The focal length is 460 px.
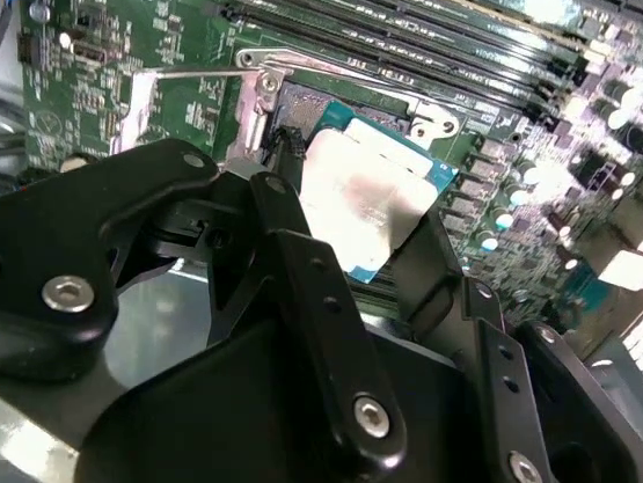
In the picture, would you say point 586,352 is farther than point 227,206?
Yes

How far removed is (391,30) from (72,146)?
0.528ft

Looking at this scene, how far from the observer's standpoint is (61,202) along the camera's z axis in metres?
0.08

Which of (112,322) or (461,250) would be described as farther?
(461,250)

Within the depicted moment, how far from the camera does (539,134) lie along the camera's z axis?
0.682 ft

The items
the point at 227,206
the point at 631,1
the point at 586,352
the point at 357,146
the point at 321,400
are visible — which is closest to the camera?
the point at 321,400

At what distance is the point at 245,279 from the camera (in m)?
0.10

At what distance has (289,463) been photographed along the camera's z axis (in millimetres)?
62

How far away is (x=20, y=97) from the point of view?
0.23 m

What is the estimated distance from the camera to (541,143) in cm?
21.0

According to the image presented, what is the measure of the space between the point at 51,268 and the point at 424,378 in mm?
66

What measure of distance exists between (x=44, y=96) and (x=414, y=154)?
0.17 m

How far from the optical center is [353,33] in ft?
0.61

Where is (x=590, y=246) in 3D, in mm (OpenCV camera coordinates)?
(136, 2, 230)

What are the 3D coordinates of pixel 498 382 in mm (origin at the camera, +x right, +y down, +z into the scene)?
(33, 26, 86)

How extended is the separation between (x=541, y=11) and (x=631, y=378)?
0.558 feet

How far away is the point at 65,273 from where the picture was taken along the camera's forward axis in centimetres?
6.6
